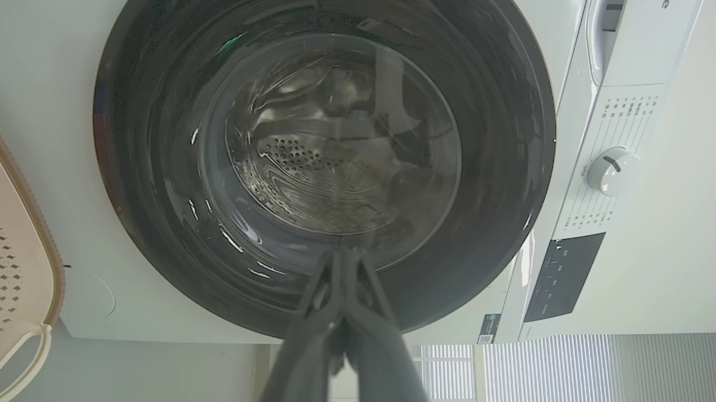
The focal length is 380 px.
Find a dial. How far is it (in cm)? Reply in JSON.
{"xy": [614, 169], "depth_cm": 43.4}
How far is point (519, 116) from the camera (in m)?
0.378
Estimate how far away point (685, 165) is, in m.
0.467
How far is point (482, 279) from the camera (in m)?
0.480
